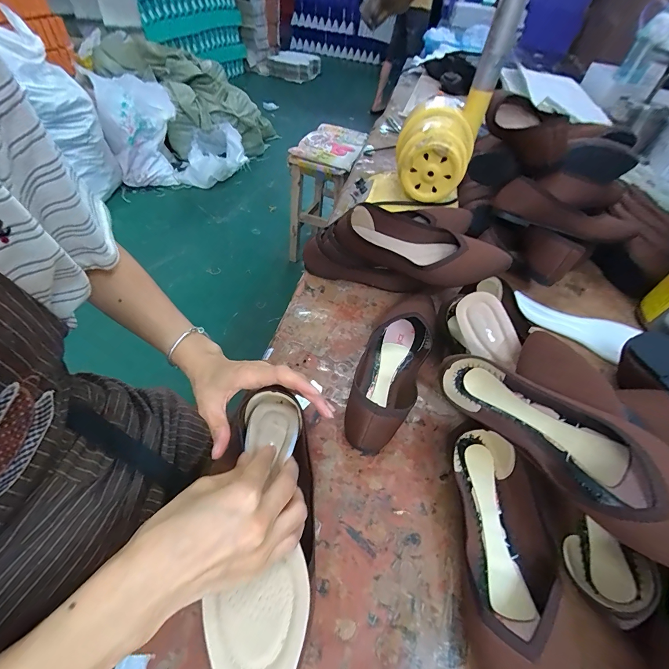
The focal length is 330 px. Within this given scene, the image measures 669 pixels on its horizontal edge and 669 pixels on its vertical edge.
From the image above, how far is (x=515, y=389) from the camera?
33.0 cm

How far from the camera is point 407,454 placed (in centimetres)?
36.8

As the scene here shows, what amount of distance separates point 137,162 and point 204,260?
0.842 m

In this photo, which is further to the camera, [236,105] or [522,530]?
[236,105]

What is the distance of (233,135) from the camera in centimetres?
219.1

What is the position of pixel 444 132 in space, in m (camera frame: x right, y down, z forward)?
(0.164, -0.302, 0.492)

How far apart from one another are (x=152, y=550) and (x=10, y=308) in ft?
0.610

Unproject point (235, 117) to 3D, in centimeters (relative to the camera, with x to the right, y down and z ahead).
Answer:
(-68.0, -148.5, 225.1)

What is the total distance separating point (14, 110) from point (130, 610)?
33.4 cm

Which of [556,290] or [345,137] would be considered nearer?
[556,290]

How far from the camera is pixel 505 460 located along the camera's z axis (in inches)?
13.89

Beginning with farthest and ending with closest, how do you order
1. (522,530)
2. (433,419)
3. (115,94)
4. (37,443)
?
1. (115,94)
2. (433,419)
3. (522,530)
4. (37,443)

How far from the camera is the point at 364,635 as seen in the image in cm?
27.0

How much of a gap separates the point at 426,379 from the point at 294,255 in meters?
1.344

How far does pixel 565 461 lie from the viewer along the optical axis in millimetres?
298

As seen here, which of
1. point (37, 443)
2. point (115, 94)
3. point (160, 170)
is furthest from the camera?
point (160, 170)

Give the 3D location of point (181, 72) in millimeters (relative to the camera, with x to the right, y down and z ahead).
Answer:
(-1014, -1731, 2177)

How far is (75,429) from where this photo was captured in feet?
1.057

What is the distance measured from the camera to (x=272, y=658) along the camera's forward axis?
0.222 meters

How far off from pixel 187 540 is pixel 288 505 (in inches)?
2.98

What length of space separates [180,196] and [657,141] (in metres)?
2.164

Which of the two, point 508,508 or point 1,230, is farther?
point 508,508

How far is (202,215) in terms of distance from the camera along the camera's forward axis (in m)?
1.946
